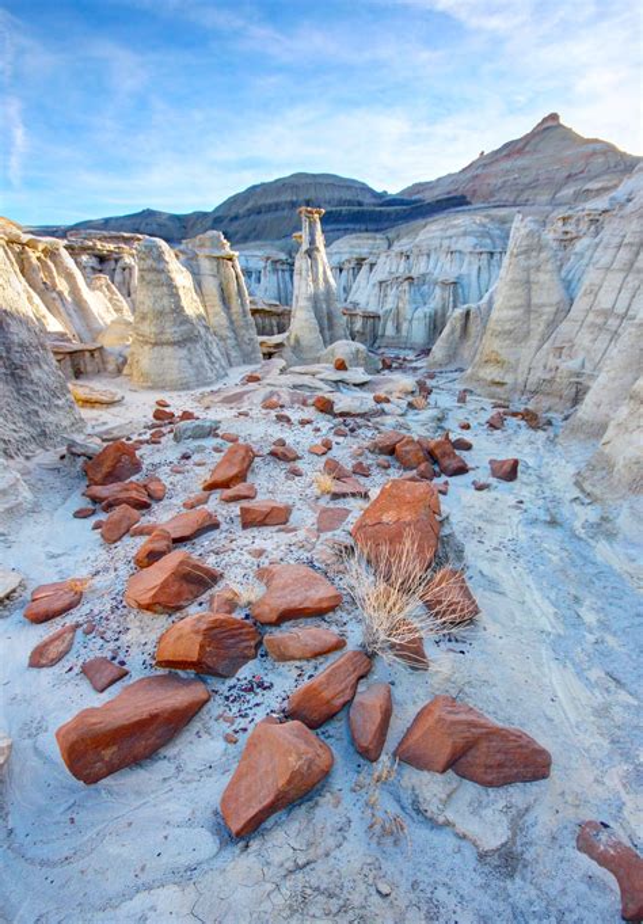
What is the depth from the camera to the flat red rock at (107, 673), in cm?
235.7
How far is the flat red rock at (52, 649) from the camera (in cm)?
253.5
